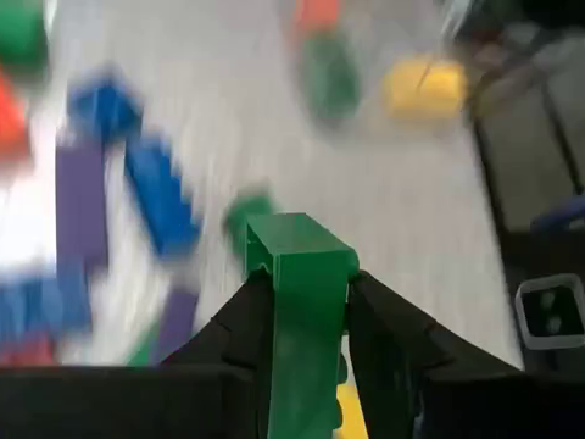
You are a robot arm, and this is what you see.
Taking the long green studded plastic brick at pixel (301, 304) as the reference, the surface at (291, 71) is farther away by 0.23 metres.
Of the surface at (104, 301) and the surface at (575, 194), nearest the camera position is the surface at (104, 301).
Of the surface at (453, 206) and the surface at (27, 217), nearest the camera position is the surface at (27, 217).
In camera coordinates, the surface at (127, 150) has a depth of 0.22 metres.
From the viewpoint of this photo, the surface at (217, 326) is 0.07 metres away.
